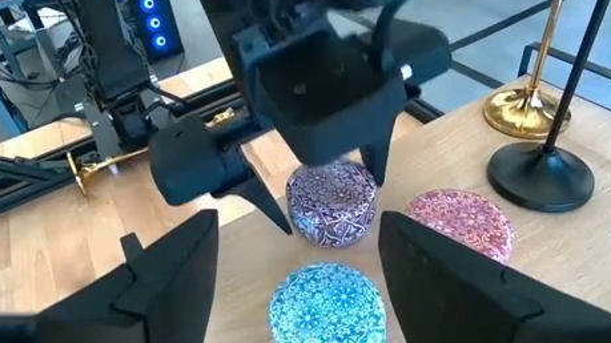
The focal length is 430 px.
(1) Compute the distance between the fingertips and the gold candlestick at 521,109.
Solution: 13.2 inches.
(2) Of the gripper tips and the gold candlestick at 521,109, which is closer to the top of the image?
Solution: The gold candlestick at 521,109.
